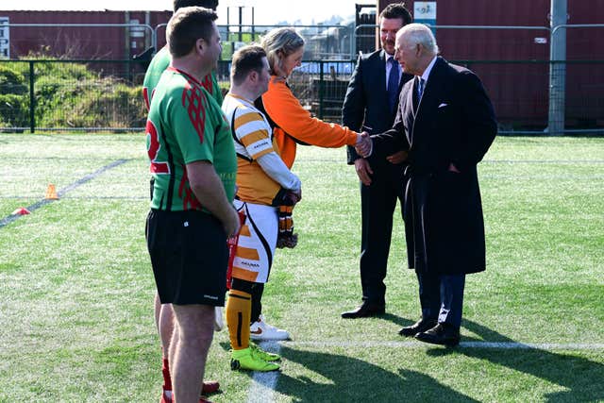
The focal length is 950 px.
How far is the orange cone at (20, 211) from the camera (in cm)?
1002.3
